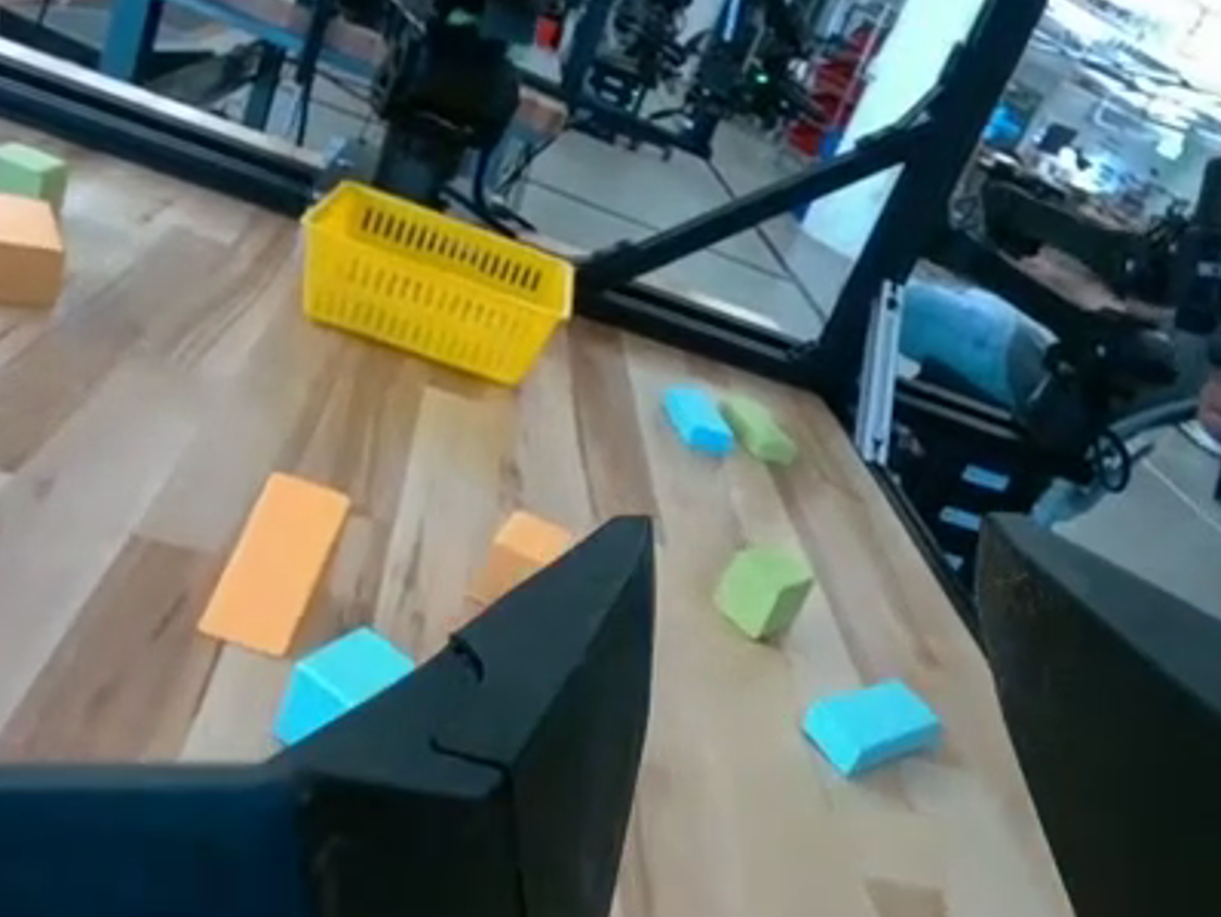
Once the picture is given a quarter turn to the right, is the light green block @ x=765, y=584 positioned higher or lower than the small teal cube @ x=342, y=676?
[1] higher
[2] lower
[2] lower
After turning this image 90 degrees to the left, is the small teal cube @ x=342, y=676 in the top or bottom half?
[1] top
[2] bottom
[2] bottom
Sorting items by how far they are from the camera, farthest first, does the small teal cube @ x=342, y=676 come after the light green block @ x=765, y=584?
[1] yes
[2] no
[1] yes
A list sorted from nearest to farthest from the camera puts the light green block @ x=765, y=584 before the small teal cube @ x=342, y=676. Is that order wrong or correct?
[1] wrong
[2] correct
[1] wrong
